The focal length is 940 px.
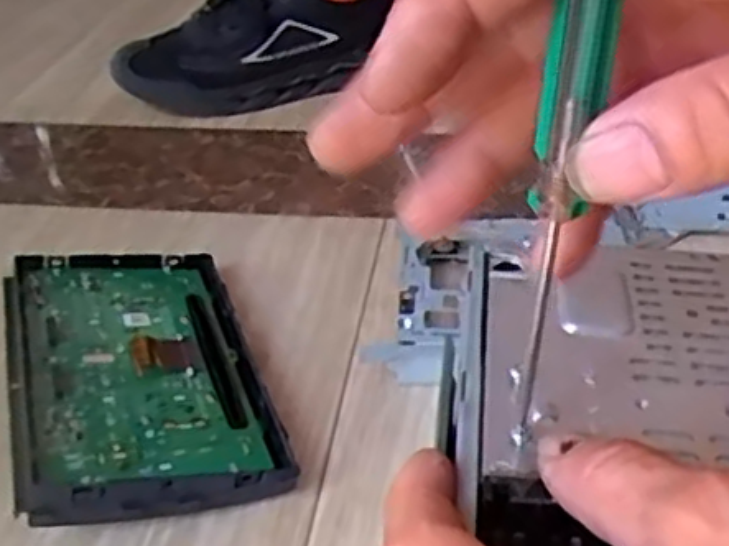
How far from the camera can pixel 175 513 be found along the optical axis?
1.388ft

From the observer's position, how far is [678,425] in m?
0.254

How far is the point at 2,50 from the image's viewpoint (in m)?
0.974

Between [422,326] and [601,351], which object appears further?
[422,326]

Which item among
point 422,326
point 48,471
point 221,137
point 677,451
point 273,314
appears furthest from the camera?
point 221,137

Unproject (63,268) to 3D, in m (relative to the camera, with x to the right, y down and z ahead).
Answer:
(-0.170, -0.002, 0.539)

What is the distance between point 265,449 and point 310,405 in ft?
0.164

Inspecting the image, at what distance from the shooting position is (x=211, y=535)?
42.8 cm

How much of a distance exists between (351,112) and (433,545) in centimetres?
9.2

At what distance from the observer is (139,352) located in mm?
492

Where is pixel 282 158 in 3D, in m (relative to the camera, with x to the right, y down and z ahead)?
(-0.063, -0.088, 0.731)

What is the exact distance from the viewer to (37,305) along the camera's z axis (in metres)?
0.506

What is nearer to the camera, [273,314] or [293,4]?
[273,314]

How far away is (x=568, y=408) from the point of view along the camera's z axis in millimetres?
258

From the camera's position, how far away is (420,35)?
0.178 meters

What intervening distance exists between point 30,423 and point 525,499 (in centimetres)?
27.8

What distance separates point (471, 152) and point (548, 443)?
75 millimetres

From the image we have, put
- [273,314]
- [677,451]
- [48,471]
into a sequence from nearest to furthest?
[677,451] → [48,471] → [273,314]

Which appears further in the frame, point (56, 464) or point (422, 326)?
point (422, 326)

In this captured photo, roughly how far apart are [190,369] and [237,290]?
9.3cm

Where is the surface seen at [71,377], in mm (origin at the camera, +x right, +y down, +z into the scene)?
(-142, 51, 463)

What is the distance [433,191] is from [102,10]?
910 millimetres

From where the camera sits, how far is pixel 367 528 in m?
0.424
